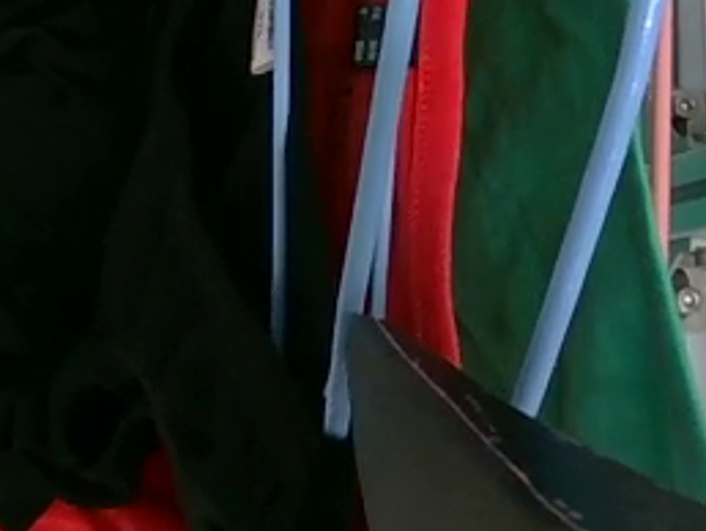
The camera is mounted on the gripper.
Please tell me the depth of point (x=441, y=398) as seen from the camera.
0.11m from the camera.
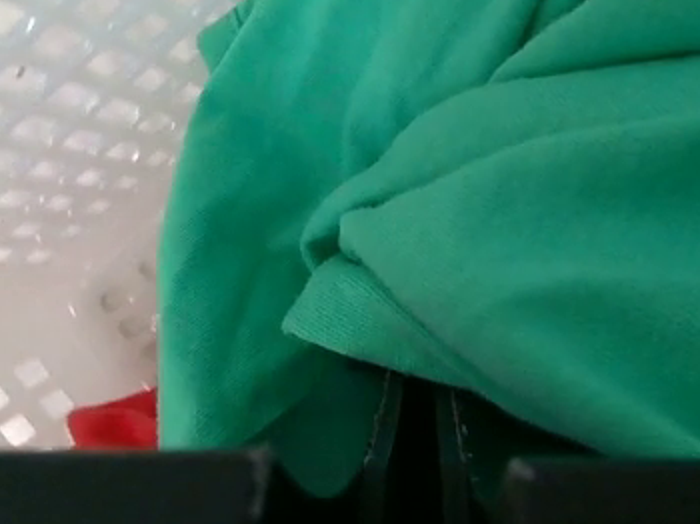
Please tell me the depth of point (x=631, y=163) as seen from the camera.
0.10m from the camera.
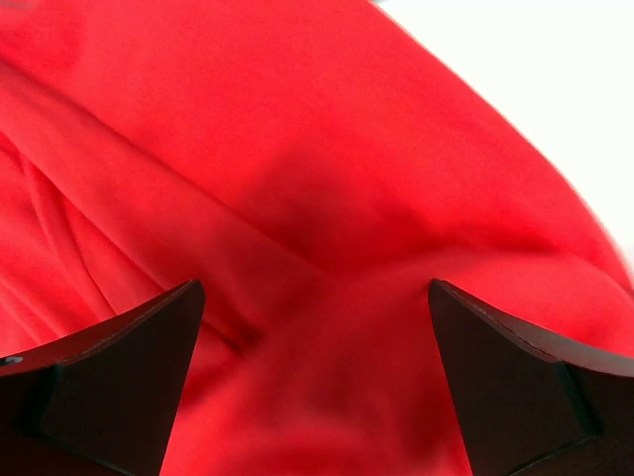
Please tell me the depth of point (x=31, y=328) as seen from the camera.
0.17m from the camera.
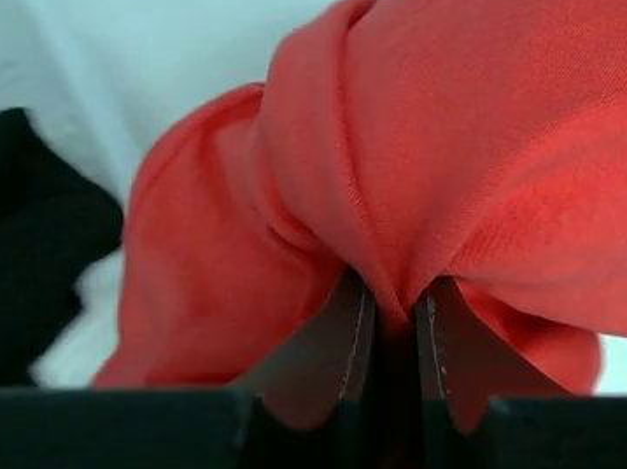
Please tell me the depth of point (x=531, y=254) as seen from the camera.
0.12m from the camera.
